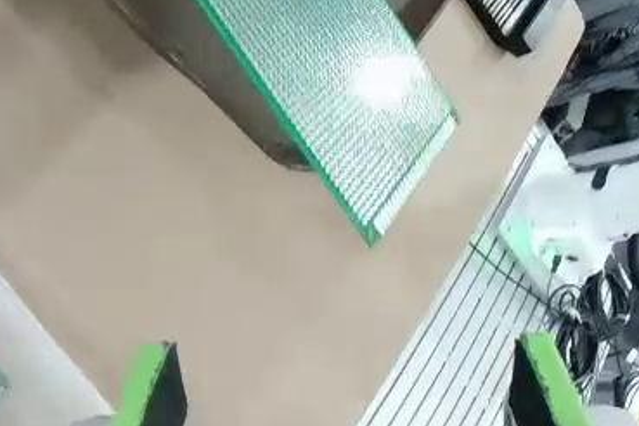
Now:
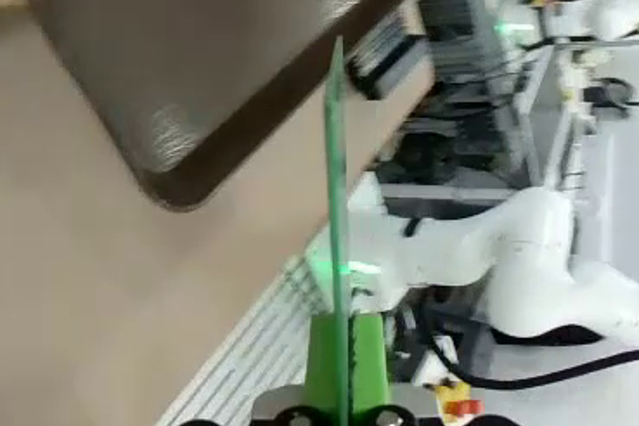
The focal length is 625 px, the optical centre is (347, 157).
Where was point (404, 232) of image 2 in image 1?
[594, 185]
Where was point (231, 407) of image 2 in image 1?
[443, 401]
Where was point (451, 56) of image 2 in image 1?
[611, 2]
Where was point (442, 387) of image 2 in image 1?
out of view
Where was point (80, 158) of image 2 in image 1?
[230, 170]
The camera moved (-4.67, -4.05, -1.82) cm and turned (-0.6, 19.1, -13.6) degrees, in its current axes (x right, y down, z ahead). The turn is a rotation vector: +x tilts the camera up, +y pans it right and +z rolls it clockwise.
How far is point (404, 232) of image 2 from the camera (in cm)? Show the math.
In image 1: (594, 185)
Lens distortion: too large to triangulate
Depth by eye ≈ 103.3 cm
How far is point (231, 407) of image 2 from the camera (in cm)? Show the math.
In image 1: (443, 401)
Lens distortion: too large to triangulate
Depth by eye ≈ 86.7 cm
